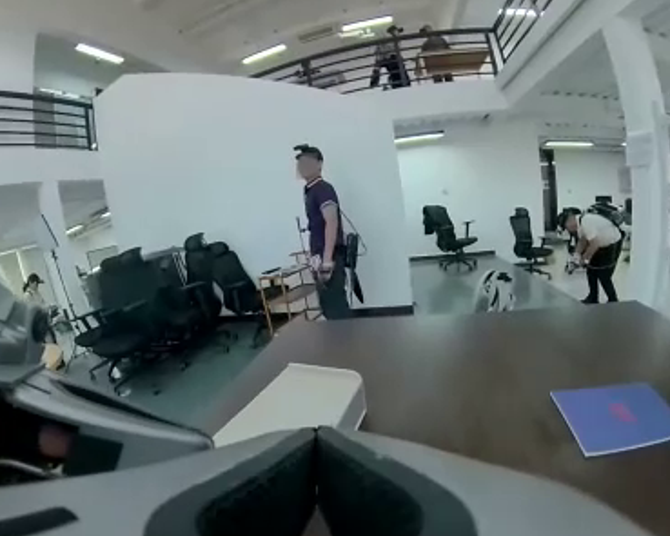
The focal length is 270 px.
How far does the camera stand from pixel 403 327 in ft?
2.437

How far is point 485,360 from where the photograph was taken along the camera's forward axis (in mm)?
522

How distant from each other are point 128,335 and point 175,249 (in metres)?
1.235

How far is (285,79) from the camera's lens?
174.31 inches

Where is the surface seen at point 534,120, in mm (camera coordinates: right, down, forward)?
(3931, -2950, 4507)

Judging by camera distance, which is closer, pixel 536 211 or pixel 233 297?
pixel 233 297

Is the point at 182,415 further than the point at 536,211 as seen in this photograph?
No

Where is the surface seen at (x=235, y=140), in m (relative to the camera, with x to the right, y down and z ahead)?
(-1.096, -1.448, 2.842)

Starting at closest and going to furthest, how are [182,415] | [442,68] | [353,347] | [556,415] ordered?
[556,415]
[353,347]
[182,415]
[442,68]

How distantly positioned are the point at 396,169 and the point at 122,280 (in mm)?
2921

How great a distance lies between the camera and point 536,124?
452.3 centimetres

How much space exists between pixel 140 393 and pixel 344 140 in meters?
3.030

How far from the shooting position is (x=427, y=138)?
4.975 metres

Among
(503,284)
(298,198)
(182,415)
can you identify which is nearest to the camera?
(182,415)

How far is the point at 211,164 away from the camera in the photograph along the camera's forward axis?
2.953 m

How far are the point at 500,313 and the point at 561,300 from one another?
10.393 ft

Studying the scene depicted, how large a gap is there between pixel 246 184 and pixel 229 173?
0.246 metres

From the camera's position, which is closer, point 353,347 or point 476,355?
point 476,355

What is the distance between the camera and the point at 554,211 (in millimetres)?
5070

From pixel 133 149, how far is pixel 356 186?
3.096m

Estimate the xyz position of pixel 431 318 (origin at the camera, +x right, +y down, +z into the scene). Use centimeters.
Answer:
(28.3, 14.5, 77.2)

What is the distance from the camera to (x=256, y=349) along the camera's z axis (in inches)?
99.27

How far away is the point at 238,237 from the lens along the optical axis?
3.108 m
